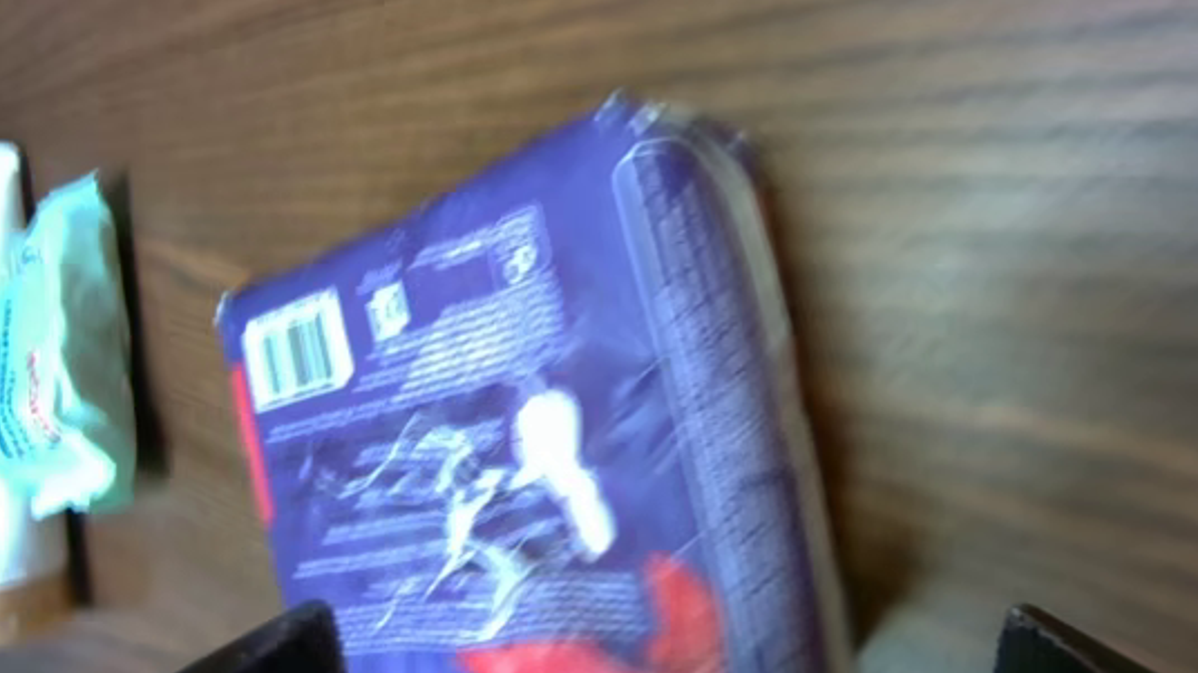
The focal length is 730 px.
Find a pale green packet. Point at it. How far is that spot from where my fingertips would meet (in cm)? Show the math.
Where the fingertips would meet: at (662, 643), depth ≈ 9.5 cm
Pale green packet: at (56, 327), depth ≈ 25.9 cm
Ahead = object depth - fingertip depth = 25.9 - 9.5 = 16.4 cm
Right of the fingertips ≈ -21.9 cm
Down from the fingertips ≈ -5.3 cm
Distance = sqrt(ahead^2 + right^2 + down^2) = sqrt(16.4^2 + (-21.9)^2 + (-5.3)^2) = 27.9 cm
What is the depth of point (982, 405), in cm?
14.1
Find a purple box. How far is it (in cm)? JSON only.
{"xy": [519, 392], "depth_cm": 12.6}
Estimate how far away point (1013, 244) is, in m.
0.136
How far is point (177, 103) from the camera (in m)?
0.259
